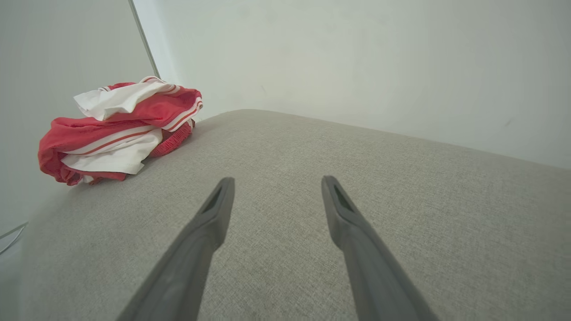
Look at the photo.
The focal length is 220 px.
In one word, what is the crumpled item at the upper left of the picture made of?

Fabric

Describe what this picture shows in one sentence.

A crumpled red and white piece of fabric lies on a grey textured surface in front of a pale wall, with two dark gripper fingers reaching in from the bottom.

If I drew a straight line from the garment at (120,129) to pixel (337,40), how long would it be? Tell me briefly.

Close to 46.8 centimeters.

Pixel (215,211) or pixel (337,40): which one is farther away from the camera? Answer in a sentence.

The farther one is pixel (337,40).

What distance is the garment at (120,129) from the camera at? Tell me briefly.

About 31.7 centimeters.

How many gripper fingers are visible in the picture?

There are two gripper fingers visible.

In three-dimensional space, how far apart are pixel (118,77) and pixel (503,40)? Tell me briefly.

Straight line: 114.8 centimeters.

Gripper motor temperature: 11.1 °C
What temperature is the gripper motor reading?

The gripper motor reads 11.1 °C.

